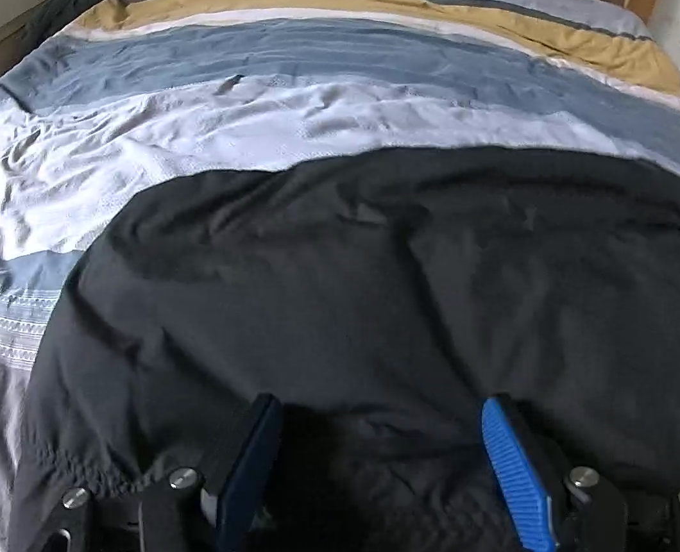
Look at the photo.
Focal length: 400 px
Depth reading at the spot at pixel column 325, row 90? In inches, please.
18.4
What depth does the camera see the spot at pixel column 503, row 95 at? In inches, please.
20.1
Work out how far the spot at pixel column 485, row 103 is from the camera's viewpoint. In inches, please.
19.2
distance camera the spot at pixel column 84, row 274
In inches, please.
6.3
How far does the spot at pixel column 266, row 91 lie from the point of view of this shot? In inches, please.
18.4
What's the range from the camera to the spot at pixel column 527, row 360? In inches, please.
4.5
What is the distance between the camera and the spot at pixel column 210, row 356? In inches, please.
5.2
